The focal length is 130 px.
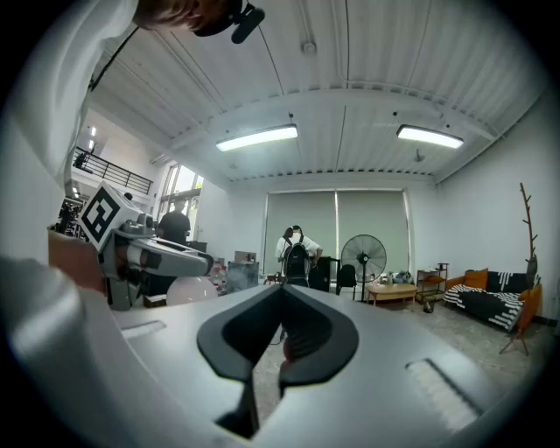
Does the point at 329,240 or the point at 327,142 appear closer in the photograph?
the point at 327,142

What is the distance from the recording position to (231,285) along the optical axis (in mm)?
2533

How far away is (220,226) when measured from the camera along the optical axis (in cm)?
352.0

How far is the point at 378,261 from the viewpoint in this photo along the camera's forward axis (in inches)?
72.73

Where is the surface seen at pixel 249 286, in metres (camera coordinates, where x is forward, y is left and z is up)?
(2.581, 0.688, -1.384)

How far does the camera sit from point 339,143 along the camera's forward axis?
6.302 ft

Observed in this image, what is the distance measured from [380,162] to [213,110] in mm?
3083

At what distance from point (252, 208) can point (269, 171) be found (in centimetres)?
104.6

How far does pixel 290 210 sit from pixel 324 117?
2.145 m

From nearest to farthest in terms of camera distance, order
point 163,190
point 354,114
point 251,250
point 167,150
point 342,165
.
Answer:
point 354,114, point 167,150, point 342,165, point 251,250, point 163,190

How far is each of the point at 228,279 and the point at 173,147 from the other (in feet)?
9.059

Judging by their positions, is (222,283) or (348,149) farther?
(222,283)

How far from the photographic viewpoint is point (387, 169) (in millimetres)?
2419

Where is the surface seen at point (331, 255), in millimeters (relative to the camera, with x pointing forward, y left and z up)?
(2812, -1093, -782)

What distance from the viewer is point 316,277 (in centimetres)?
222.6

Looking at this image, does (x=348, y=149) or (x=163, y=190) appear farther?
(x=163, y=190)

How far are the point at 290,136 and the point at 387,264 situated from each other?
10.390 feet

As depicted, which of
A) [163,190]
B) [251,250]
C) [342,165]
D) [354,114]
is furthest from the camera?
[163,190]

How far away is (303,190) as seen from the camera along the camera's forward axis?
3.133 meters

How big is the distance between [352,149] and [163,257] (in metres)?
2.696

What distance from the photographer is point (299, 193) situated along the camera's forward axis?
10.732 feet

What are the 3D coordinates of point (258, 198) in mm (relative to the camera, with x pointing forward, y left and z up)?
(3390, 623, 600)

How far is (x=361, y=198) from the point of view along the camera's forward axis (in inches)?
112.34
